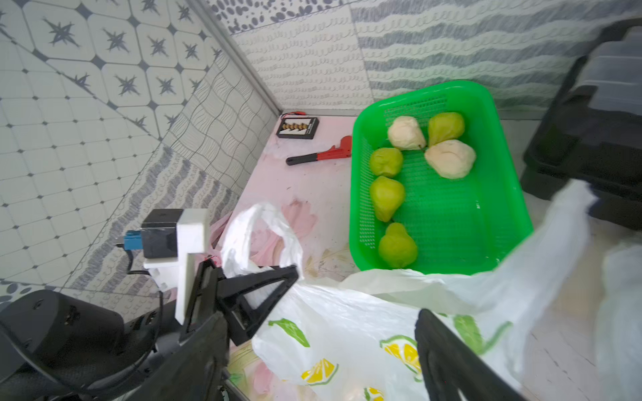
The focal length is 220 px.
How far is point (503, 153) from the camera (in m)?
0.359
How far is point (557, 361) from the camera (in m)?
0.316
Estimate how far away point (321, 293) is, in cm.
24.2
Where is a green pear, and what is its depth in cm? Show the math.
Location: (398, 247)
Opposite edges: (381, 257), (410, 237)
Apparent size = sqrt((410 - 381)**2 + (257 - 237)**2) = 35 px
Physical size ~ 6.2 cm
Distance from the camera = focal length * physical size / apparent size = 220 * 6.2 / 35 = 39.0 cm
